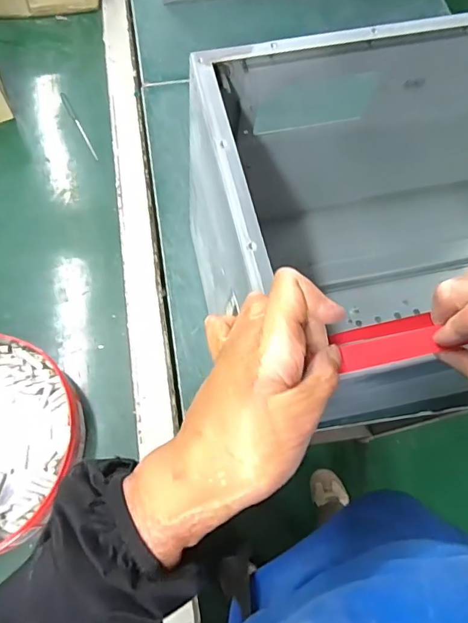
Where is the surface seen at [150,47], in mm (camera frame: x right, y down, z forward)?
(-152, -478, 815)

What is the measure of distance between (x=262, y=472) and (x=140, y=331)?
43.2 centimetres

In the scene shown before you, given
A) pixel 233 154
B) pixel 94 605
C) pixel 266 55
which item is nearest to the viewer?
pixel 94 605

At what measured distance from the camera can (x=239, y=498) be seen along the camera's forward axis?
0.23 meters

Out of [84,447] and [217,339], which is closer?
[217,339]

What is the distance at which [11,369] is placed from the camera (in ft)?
1.95

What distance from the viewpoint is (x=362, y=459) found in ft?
4.31

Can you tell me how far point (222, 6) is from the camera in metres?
0.90

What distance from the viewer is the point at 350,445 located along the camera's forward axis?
130.2cm

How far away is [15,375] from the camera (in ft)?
1.92

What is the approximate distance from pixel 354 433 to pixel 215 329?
0.99m

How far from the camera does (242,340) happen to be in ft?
0.87

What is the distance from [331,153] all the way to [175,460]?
46.3cm

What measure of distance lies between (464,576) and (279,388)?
0.15 metres

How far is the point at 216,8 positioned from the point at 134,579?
0.98 meters

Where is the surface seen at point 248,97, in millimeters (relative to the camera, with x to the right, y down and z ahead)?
(14, -216, 464)

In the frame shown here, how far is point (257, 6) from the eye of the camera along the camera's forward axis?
906 mm

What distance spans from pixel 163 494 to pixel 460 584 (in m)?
0.17

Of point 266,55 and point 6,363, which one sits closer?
point 266,55

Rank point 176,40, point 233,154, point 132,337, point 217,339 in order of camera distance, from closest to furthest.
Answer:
point 217,339 < point 233,154 < point 132,337 < point 176,40

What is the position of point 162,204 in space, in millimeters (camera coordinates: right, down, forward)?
(-109, -163, 702)

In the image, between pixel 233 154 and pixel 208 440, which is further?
pixel 233 154

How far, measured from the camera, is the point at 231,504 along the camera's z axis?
23.4 centimetres
